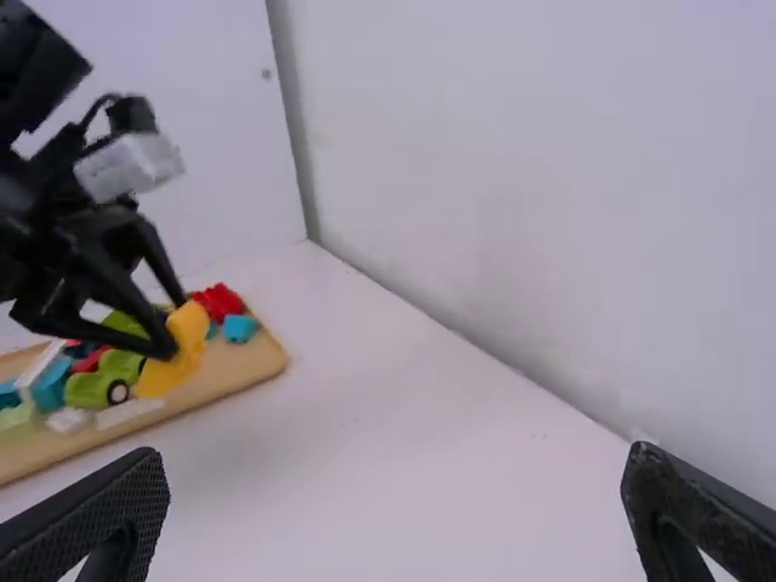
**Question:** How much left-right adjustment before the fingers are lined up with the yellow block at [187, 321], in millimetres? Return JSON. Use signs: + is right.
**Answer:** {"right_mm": -132}

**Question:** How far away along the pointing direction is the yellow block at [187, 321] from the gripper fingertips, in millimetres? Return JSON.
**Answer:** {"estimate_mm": 197}

